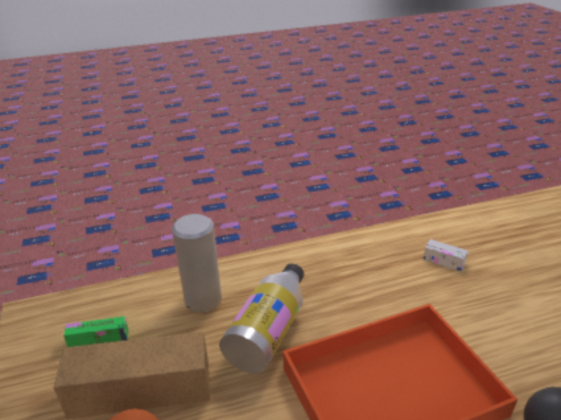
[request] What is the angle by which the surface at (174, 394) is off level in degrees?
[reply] 90 deg
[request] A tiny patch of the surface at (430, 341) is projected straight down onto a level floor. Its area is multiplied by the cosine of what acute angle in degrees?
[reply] 1 deg
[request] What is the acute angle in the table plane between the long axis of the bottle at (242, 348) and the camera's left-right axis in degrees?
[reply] 67 deg
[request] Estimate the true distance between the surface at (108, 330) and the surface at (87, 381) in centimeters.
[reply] 11 centimeters
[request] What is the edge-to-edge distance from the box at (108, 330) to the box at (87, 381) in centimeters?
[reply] 5 centimeters
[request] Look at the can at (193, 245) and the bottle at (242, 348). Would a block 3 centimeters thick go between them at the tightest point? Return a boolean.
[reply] true
